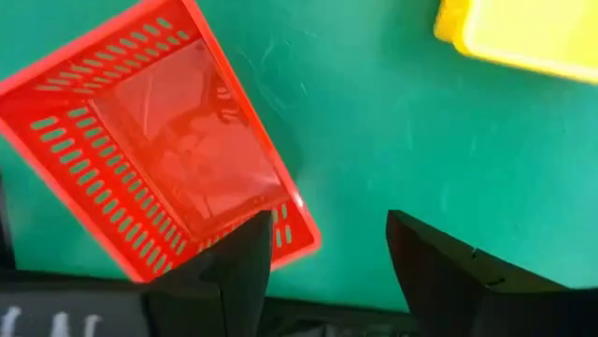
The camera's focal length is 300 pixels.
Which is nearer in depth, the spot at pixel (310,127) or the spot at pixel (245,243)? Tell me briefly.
The closer one is the spot at pixel (245,243).
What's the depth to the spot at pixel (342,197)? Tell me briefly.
Somewhere near 9 inches.
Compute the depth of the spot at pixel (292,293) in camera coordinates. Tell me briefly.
10 inches.
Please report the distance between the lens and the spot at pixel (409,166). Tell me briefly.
9 inches.
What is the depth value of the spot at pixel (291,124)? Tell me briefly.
It's about 8 inches away.
